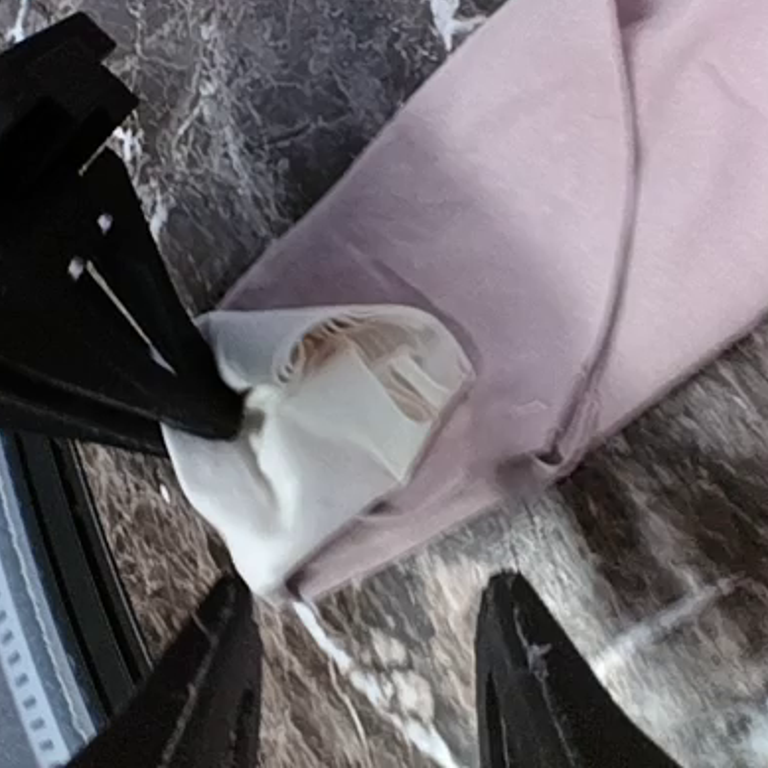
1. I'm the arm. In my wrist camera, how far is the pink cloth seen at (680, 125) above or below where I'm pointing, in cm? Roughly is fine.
I'd say 6 cm up.
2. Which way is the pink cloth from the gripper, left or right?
Right, no doubt.
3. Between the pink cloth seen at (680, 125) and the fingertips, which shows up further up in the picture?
In the picture, the pink cloth seen at (680, 125) appears further up.
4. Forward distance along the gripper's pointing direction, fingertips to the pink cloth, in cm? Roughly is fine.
It's 7 cm.
